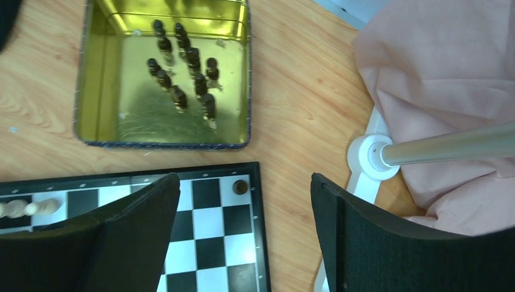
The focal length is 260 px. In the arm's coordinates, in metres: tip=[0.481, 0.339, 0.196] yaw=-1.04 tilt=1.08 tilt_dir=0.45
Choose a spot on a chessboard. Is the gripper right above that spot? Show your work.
Chessboard: pixel (217, 258)
Where the gripper would land: (231, 189)
Gap right in the picture ≈ -0.014 m
Gap up in the picture ≈ -0.074 m
Picture right, in the arm's axes = (cos(yaw), sin(yaw)) = (cos(-1.04), sin(-1.04)) = (0.506, -0.862)
Picture up, in the arm's axes = (-sin(yaw), cos(yaw)) = (0.862, 0.506)
Move = gap right * picture right + gap up * picture up = -0.014 * (0.506, -0.862) + (-0.074) * (0.862, 0.506) = (-0.071, -0.025) m
Goal = tip + move = (0.481, 0.339) + (-0.071, -0.025) = (0.410, 0.314) m
Length of the move = sqrt((-0.071)^2 + (-0.025)^2) = 0.075 m
Lined up (within 0.02 m)? 0.075 >= 0.02, so no
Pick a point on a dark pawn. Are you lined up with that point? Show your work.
Dark pawn: pixel (211, 63)
Where the gripper would land: (231, 189)
Gap right in the picture ≈ -0.026 m
Gap up in the picture ≈ 0.138 m
Picture right, in the arm's axes = (cos(yaw), sin(yaw)) = (cos(-1.04), sin(-1.04)) = (0.506, -0.862)
Picture up, in the arm's axes = (-sin(yaw), cos(yaw)) = (0.862, 0.506)
Move = gap right * picture right + gap up * picture up = -0.026 * (0.506, -0.862) + 0.138 * (0.862, 0.506) = (0.106, 0.092) m
Goal = tip + move = (0.481, 0.339) + (0.106, 0.092) = (0.587, 0.431) m
Length of the move = sqrt(0.106^2 + 0.092^2) = 0.140 m
Lined up (within 0.02 m)? 0.140 >= 0.02, so no
